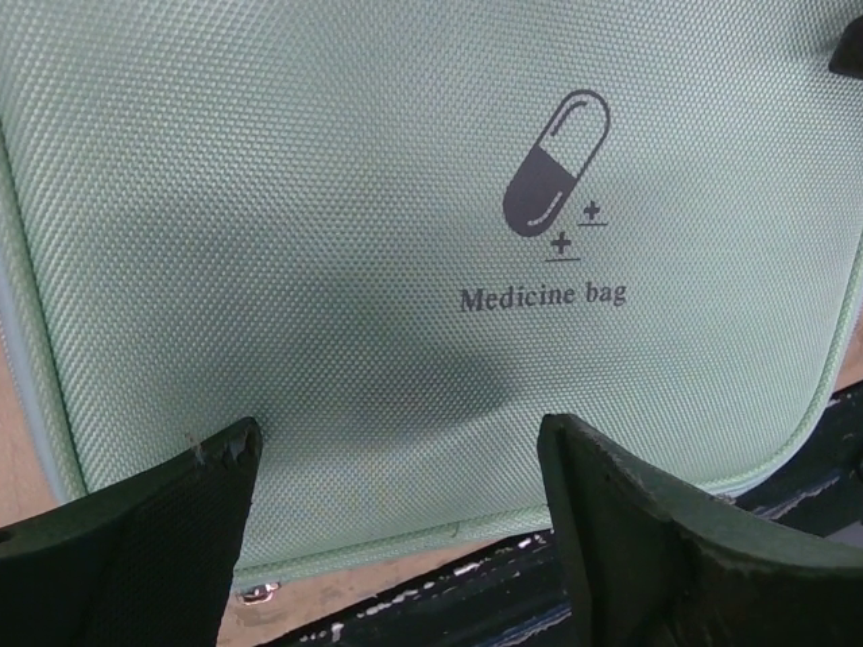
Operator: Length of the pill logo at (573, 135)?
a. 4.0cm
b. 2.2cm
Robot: a
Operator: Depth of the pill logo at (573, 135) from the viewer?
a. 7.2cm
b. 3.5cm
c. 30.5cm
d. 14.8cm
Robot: d
